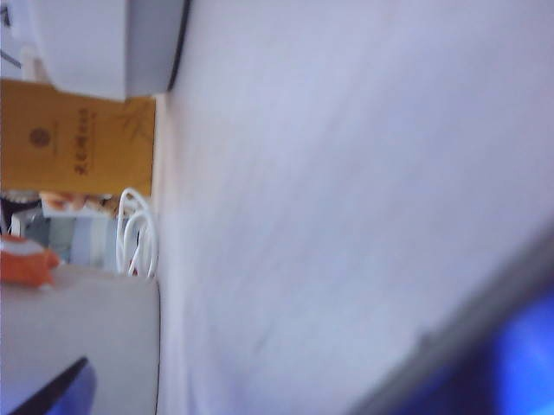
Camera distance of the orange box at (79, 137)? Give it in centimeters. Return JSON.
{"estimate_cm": 30.6}

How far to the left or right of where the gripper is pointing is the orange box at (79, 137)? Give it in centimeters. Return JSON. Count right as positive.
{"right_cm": -15.3}

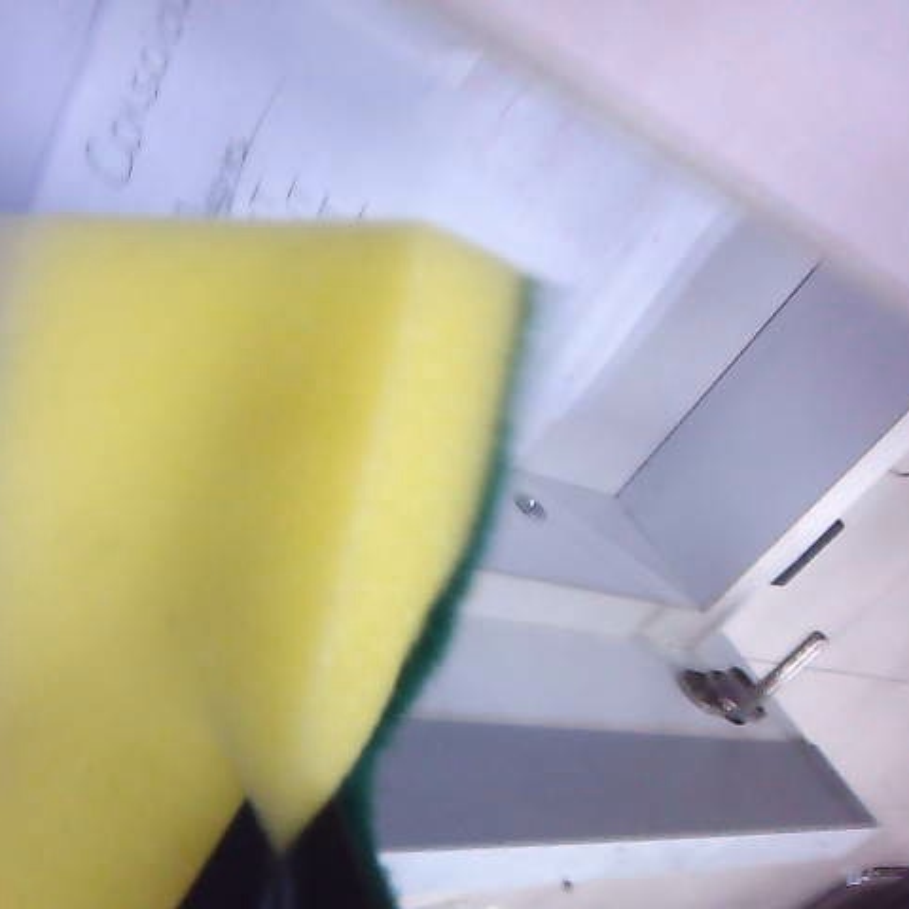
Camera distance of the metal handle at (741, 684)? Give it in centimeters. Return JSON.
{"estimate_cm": 31.1}

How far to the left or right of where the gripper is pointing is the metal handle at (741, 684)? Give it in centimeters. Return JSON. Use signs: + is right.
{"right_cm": 13.8}

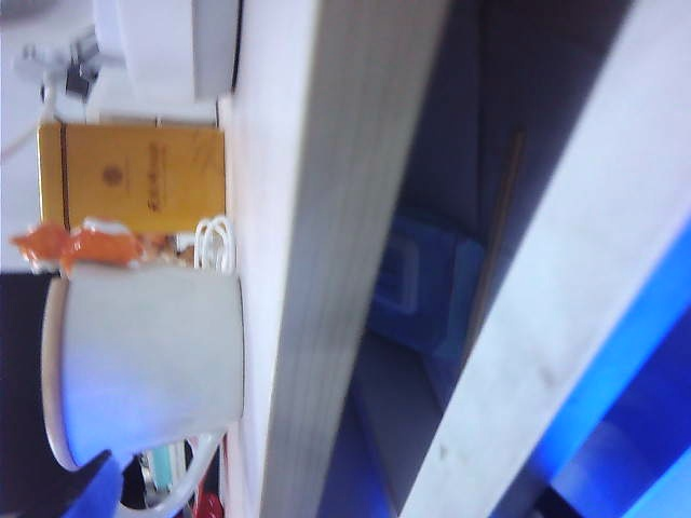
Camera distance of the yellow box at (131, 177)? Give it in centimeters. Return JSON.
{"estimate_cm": 37.6}

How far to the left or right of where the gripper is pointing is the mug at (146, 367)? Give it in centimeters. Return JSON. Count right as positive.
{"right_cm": -8.2}

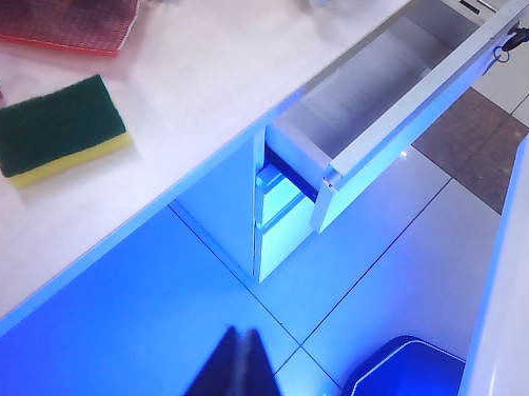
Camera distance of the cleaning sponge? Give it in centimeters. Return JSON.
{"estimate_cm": 41.3}

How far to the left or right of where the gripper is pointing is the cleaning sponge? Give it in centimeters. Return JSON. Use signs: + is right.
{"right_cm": -19.3}

